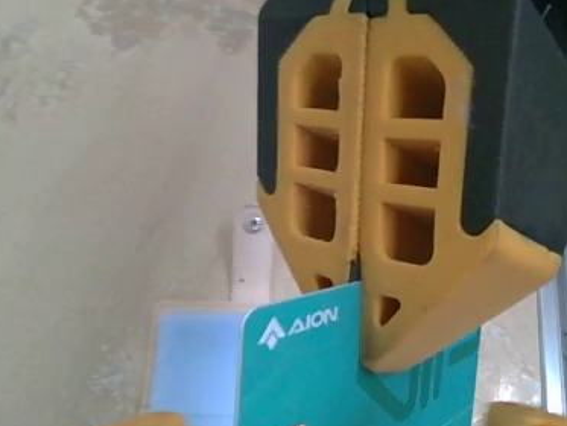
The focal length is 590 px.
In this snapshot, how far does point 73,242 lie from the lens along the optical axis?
360mm

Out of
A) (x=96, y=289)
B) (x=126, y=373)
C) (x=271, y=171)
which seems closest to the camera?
(x=271, y=171)

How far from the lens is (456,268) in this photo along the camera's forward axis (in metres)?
0.09

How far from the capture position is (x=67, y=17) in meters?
0.49

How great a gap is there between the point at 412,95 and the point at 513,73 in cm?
2.0

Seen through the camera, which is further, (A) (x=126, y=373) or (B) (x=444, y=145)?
(A) (x=126, y=373)

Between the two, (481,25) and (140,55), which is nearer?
(481,25)

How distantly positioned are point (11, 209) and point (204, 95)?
154 mm

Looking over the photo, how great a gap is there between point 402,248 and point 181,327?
239mm

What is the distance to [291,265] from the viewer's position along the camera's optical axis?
118 mm

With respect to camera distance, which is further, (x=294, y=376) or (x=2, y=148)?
(x=2, y=148)

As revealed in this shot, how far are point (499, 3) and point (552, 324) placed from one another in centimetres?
30.1

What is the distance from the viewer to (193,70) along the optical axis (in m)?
0.46

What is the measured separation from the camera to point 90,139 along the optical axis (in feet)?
1.35

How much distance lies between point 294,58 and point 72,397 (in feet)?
0.83

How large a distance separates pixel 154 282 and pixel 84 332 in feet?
0.15

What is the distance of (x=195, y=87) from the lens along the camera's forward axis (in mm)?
447

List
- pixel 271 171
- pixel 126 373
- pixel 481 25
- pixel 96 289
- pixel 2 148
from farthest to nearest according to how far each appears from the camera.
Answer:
pixel 2 148
pixel 96 289
pixel 126 373
pixel 271 171
pixel 481 25

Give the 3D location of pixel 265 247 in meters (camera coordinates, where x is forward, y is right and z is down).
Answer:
(0.359, -0.010, 0.021)

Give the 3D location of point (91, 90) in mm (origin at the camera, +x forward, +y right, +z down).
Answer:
(440, -139, -89)

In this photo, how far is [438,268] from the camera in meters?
0.10

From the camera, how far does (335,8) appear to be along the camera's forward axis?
0.10 metres

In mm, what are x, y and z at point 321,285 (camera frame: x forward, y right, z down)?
(115, 7, 14)
